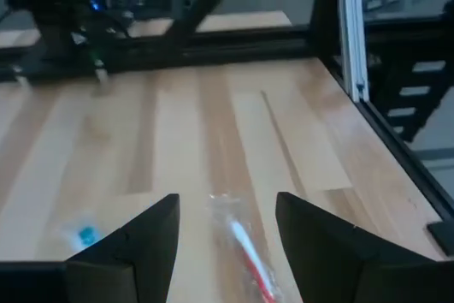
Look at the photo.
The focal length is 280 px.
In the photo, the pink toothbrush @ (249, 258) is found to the right of the gripper.
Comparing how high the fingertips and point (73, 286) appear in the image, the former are higher.
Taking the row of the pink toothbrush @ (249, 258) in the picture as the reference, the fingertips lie above it.
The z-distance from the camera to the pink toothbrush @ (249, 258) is 20.0 cm.
